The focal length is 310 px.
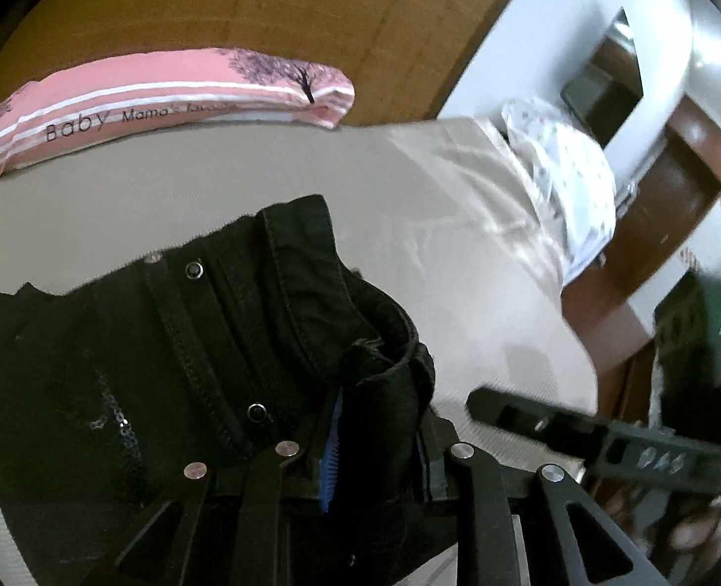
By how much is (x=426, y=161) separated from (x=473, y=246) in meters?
0.285

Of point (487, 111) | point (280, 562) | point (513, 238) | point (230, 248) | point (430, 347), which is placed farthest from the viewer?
point (487, 111)

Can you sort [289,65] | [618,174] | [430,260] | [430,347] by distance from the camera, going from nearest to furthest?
1. [430,347]
2. [430,260]
3. [289,65]
4. [618,174]

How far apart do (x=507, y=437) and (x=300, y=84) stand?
0.533 meters

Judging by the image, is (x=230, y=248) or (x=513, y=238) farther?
(x=513, y=238)

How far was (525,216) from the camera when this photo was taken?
26.85 inches

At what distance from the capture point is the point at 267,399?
0.411 feet

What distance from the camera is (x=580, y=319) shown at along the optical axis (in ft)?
5.461

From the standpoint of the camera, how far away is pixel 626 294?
8.205 feet

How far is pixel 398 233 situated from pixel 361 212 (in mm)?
46

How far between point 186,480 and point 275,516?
2.9 centimetres

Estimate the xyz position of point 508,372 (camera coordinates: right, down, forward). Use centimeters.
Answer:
(13.5, 7.2, 25.1)

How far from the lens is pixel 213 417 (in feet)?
0.390

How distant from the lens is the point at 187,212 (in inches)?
9.23

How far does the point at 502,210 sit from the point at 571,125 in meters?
0.797

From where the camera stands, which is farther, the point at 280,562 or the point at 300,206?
the point at 300,206

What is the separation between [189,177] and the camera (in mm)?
265

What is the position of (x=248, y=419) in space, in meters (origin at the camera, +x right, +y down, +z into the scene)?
(-0.050, 0.055, 0.121)

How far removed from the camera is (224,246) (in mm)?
137

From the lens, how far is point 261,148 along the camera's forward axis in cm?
34.8

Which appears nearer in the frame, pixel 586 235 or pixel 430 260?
pixel 430 260

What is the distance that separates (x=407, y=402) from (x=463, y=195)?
0.578 meters

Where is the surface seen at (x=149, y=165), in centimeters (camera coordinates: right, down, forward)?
(-23.2, -14.3, 25.5)
